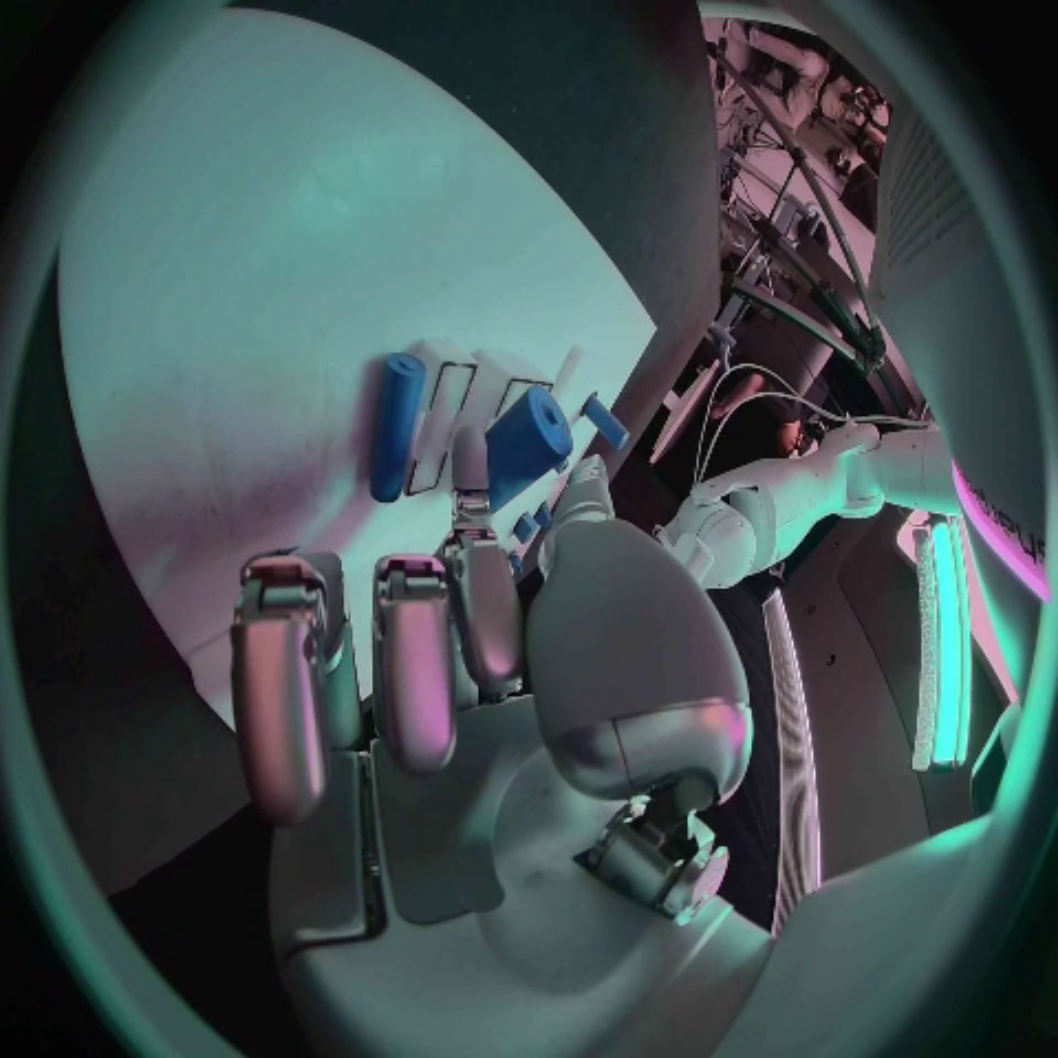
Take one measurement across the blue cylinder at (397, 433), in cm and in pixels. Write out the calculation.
Actual size ≈ 5.2 cm
Opposite edges: (390, 500), (406, 353)
Size in pixels = sqrt((406 - 390)^2 + (500 - 353)^2) = 148 px
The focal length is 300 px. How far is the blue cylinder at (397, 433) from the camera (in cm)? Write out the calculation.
Depth = focal length * actual size / size in pixels = 300 * 5.2 / 148 = 10.5 cm
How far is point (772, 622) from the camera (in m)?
2.152
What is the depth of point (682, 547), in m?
0.322
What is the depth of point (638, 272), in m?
0.181
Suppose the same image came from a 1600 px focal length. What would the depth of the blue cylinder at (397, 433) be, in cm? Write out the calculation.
Depth = focal length * actual size / size in pixels = 1600 * 5.2 / 148 = 56.2 cm
